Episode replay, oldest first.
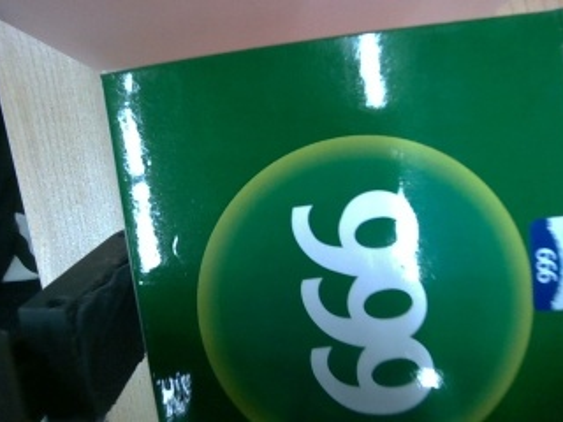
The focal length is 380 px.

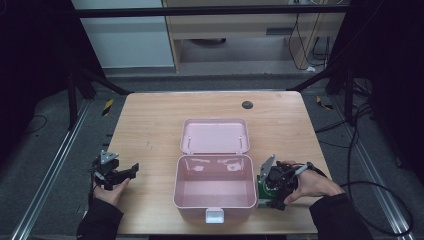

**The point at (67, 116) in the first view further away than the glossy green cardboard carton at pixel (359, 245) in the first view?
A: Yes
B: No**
A

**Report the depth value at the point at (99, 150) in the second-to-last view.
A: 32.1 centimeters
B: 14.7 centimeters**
B

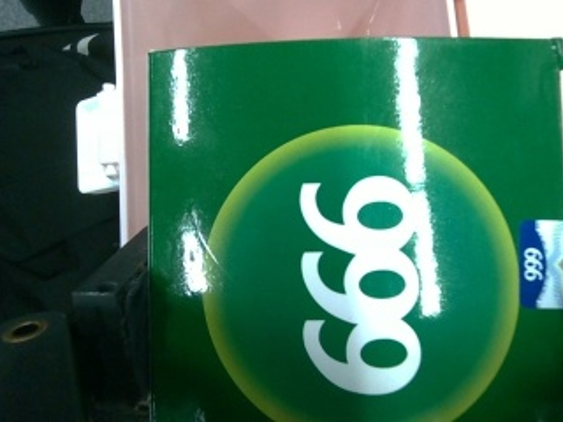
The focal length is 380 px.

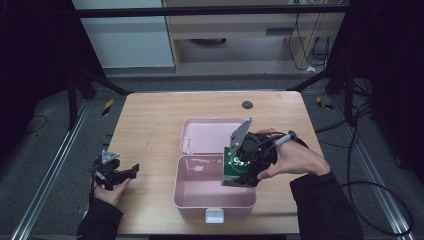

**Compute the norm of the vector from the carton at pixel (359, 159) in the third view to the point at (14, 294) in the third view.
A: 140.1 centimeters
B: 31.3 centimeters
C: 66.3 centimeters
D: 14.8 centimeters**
B

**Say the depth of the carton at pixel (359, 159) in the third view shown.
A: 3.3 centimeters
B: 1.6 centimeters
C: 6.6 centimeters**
C

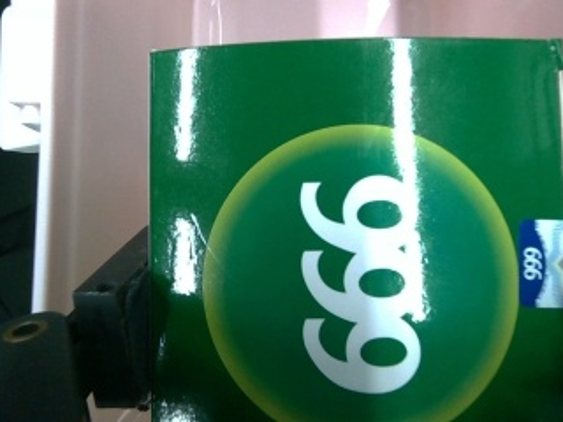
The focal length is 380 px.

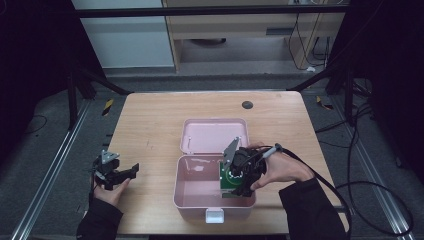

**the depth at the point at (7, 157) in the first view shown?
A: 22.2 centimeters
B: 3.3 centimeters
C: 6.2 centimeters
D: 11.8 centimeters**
A

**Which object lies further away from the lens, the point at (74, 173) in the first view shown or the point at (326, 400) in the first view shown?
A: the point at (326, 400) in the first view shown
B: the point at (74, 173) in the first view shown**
B

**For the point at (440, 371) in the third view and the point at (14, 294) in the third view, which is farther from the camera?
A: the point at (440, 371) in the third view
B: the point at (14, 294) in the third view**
B

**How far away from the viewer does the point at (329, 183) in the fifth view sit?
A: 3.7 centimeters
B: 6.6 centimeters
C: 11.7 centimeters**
B

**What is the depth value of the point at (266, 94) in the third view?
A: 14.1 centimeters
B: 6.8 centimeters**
B

